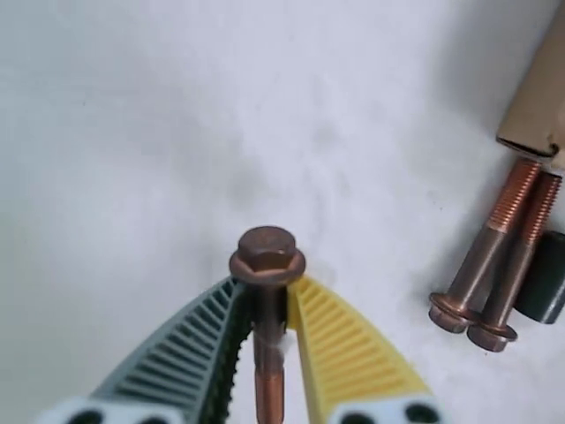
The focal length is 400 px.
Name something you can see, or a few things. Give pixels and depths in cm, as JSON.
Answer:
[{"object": "sleeve", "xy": [540, 287], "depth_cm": 15.9}, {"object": "copper bolt", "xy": [267, 256], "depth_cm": 11.1}]

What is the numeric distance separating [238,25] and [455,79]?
0.086 metres

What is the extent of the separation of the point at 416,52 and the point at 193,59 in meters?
0.085

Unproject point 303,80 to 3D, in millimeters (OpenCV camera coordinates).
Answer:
(8, -51, 155)

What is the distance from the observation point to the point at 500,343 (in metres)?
0.166

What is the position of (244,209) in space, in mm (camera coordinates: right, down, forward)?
(-16, -1, 169)

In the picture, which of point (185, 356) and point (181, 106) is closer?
point (185, 356)

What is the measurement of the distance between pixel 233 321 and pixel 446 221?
11.0 cm

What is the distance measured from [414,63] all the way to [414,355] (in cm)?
12.9

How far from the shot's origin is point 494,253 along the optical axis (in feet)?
0.526

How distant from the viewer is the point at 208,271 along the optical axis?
0.580ft

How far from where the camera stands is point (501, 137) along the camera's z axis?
15.3 cm

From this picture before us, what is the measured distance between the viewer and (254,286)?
111mm

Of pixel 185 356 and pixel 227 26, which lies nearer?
pixel 185 356

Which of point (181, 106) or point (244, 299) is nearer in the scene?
point (244, 299)

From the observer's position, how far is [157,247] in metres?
0.174

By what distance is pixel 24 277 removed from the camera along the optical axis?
17.9cm

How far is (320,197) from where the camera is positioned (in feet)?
0.550
